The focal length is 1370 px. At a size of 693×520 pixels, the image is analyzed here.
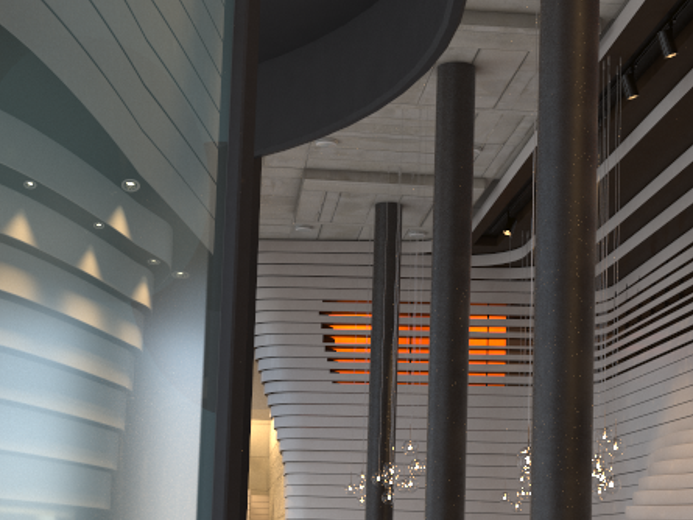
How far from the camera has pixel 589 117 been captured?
8.77 metres

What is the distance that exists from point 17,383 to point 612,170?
588 inches

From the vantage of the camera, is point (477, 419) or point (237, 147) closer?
point (237, 147)

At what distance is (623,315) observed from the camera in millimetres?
20040

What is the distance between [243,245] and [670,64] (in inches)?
472

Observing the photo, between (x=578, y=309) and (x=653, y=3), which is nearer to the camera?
(x=578, y=309)

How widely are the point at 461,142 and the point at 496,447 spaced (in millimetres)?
8589

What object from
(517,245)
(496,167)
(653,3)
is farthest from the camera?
(517,245)

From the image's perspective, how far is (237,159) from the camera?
1.79 meters

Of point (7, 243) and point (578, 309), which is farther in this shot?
point (578, 309)

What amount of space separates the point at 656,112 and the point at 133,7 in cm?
1311

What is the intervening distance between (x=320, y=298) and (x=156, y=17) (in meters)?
19.8

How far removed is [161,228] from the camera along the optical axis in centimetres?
171

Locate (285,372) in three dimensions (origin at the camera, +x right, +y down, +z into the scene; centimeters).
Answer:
(-95, 177, 2145)

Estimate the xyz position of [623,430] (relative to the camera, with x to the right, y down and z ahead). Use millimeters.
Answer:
(3813, 2353, 18898)

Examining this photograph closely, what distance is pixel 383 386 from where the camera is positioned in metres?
18.1

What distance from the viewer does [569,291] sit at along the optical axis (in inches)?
335

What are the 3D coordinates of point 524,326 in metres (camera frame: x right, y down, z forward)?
(2.73, 1.03, 21.24)

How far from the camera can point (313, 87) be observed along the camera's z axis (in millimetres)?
3908

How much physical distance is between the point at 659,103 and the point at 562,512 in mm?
7022

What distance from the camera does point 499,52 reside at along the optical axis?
13.2 m

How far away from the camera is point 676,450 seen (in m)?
16.0

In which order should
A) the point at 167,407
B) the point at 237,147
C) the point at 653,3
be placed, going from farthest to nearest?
the point at 653,3 → the point at 237,147 → the point at 167,407
